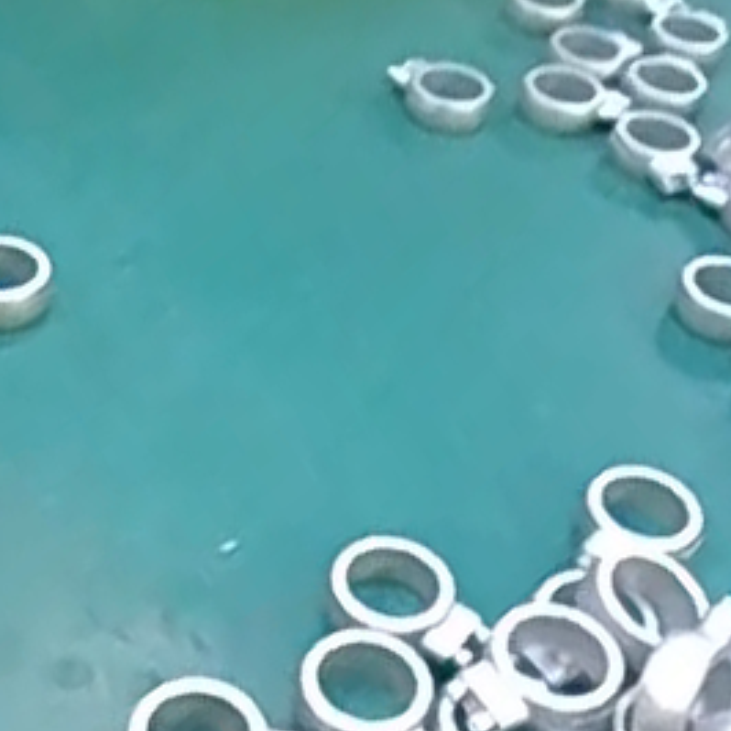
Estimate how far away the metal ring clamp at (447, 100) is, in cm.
51.0
